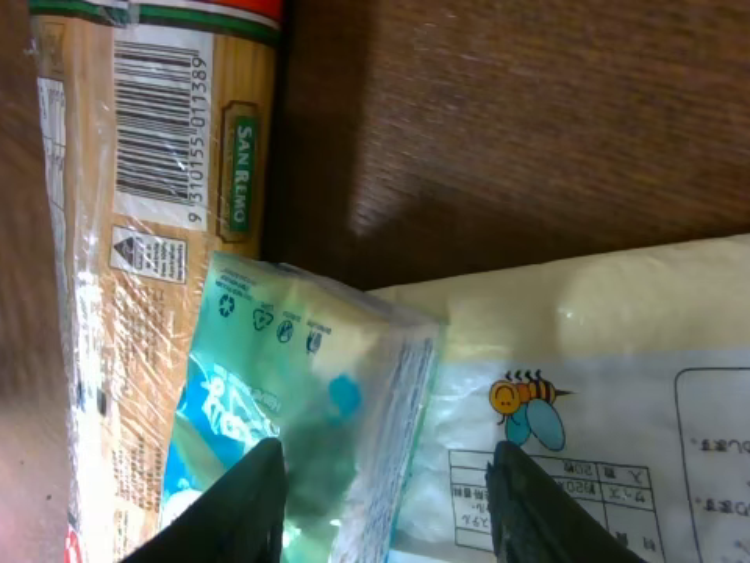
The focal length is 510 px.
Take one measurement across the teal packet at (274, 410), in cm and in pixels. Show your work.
Real size: about 4.9 cm
Opposite edges: (183, 390), (414, 443)
Apparent size = sqrt((414 - 183)^2 + (443 - 390)^2) = 237 px
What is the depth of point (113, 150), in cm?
12.9
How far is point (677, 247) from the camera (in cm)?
8.4
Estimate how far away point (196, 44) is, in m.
0.115
